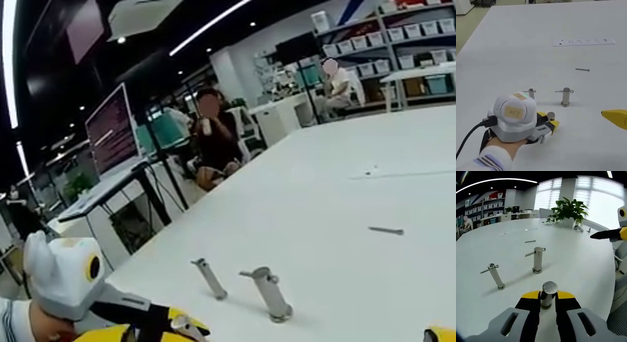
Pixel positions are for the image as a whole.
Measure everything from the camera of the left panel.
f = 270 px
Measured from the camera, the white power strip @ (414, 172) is 42 cm away.
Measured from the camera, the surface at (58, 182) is 451 cm away.
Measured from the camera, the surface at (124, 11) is 251 cm away.
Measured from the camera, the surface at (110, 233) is 187 cm away.
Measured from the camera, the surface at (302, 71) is 365 cm away.
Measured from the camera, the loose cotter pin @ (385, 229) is 31 cm away.
